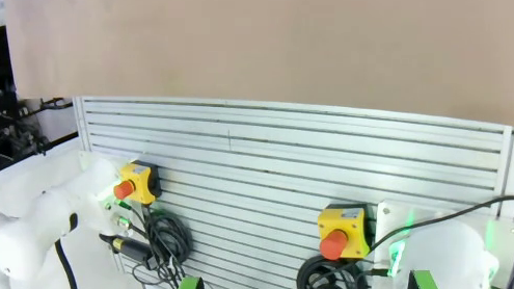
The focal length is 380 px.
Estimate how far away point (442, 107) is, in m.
0.39
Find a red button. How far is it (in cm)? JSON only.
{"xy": [332, 245], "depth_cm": 57.0}
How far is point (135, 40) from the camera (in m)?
0.53
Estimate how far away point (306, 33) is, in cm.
41.6
